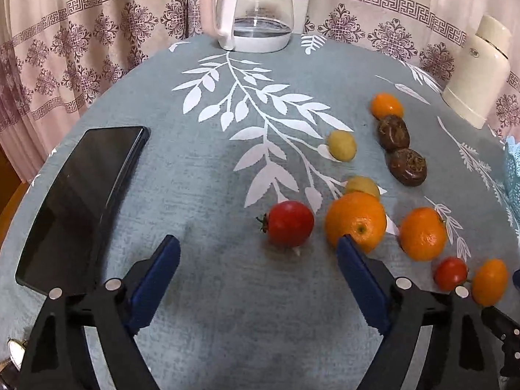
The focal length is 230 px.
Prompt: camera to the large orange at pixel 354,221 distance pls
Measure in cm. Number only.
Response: 11.9

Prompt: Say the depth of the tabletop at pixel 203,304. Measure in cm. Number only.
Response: 10.7

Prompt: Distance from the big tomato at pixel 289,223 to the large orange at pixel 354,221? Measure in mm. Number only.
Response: 38

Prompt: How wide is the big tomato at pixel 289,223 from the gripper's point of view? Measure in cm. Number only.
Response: 3.0

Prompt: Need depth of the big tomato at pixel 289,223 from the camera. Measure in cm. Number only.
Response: 12.4

